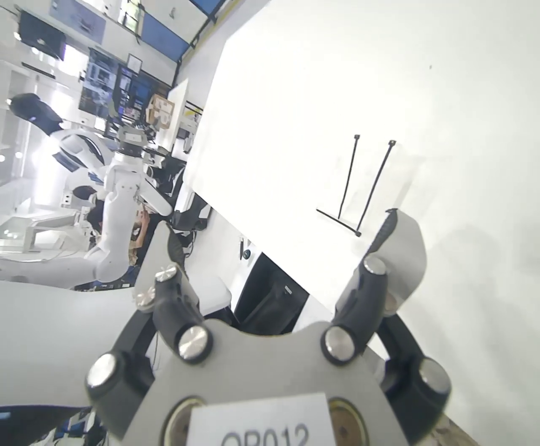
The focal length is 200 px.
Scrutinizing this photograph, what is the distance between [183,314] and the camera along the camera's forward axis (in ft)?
0.225

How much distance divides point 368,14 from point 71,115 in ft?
20.270

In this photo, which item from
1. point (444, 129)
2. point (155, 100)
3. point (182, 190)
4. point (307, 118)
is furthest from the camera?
point (182, 190)

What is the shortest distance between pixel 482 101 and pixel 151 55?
569.6 centimetres

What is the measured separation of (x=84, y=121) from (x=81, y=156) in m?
4.340

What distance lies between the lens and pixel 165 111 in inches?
63.26

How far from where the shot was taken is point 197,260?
7.584 feet

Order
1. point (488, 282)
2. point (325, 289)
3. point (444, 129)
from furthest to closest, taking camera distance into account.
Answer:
1. point (325, 289)
2. point (444, 129)
3. point (488, 282)

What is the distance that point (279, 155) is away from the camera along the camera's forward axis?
0.360 metres

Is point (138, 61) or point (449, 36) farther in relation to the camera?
point (138, 61)

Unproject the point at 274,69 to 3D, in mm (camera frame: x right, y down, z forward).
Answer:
(6, -323, 428)

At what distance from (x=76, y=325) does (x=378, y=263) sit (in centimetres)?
51.7

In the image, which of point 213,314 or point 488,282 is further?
point 213,314

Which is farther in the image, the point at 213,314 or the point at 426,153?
the point at 213,314

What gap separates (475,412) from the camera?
134 millimetres

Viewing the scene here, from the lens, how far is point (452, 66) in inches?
7.22

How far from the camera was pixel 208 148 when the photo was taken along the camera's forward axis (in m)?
0.656

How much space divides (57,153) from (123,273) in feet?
4.646

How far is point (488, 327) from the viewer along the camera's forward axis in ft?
0.455

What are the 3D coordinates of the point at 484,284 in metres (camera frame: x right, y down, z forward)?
(0.162, 0.055, 0.144)

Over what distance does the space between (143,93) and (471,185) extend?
509.1 centimetres

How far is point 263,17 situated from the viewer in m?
0.517

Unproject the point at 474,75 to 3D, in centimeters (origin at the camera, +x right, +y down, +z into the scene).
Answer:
(18.1, -12.2, 16.9)
